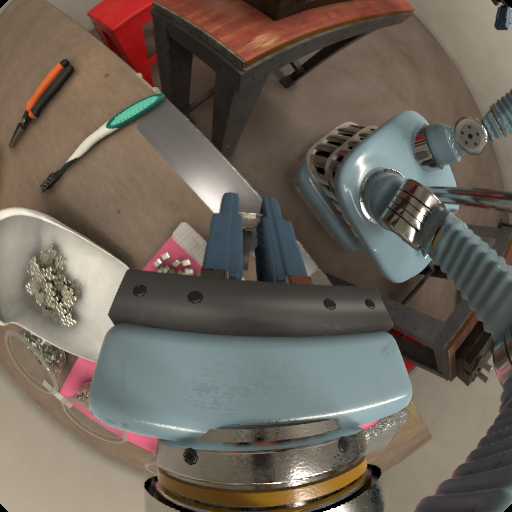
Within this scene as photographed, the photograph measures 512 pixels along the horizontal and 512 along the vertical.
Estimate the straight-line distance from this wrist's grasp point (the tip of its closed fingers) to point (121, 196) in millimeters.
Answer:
140

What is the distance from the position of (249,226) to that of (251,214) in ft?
0.104

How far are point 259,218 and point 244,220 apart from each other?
1.3 centimetres

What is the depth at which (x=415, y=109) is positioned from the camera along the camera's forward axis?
2.870ft

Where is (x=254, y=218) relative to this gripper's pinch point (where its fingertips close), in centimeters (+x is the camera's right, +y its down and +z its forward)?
(0.5, 0.8, -1.5)

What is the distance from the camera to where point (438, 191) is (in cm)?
42.5

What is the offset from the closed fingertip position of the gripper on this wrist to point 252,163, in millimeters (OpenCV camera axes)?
(-10, -377, 740)

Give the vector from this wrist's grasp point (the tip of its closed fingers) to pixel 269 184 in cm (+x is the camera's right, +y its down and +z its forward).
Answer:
(6.6, -28.8, 77.2)

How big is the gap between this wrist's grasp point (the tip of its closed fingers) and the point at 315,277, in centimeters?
12.1

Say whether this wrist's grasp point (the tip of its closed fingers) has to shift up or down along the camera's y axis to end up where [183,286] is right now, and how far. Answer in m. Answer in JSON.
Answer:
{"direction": "down", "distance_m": 0.041}

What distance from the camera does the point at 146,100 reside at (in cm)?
15.4

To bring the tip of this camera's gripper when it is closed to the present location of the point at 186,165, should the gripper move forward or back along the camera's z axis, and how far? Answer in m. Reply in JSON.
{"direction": "forward", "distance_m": 0.037}

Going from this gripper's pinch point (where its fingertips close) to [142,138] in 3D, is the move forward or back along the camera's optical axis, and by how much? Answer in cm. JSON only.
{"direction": "forward", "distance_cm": 2.3}

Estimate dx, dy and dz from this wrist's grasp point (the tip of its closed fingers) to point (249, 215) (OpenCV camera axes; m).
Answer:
(0.002, 0.006, -0.016)

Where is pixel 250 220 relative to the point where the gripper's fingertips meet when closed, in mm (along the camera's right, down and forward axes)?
(2, 7, -3)

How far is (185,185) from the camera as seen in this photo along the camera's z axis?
19.2 centimetres

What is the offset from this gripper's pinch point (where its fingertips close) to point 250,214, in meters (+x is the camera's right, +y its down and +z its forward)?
(0.002, 0.005, -0.017)

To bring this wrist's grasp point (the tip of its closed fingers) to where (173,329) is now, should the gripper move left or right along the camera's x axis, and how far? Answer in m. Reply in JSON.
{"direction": "left", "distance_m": 0.017}

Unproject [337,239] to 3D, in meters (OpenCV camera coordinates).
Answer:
(0.363, -0.074, 0.910)
